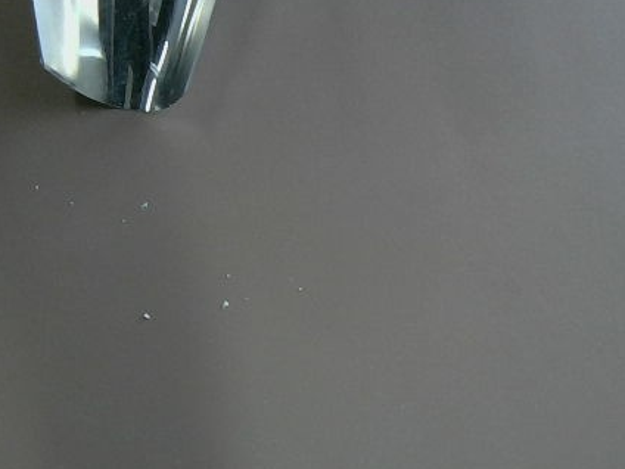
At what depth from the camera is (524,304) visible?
1.099ft

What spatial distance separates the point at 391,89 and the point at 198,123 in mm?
96

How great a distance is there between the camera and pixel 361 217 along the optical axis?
33.7cm

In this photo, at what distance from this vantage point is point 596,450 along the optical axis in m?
0.339

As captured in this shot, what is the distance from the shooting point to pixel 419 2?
32.5cm

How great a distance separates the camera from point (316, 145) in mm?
335

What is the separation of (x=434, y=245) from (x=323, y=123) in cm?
8.2

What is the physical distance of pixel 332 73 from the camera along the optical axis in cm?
33.1

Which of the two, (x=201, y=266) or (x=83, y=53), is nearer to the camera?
(x=83, y=53)

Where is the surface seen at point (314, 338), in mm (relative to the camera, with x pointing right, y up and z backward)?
(1, -52, -344)

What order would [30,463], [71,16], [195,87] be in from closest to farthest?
[71,16] → [195,87] → [30,463]

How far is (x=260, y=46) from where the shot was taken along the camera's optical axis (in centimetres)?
33.2

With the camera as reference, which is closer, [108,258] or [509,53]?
[509,53]

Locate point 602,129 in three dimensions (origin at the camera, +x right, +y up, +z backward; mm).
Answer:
(143, 52, -325)

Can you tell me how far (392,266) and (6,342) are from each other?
0.639 ft

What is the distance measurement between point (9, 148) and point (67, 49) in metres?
0.063

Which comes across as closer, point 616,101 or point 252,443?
point 616,101

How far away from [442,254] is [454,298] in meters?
0.023

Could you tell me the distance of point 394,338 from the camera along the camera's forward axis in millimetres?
341

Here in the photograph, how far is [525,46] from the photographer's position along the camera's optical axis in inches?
12.74

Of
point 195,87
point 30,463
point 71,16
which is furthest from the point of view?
point 30,463

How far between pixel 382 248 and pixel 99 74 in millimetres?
157

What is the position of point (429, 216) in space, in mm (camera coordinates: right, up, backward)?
(58, 9, -334)
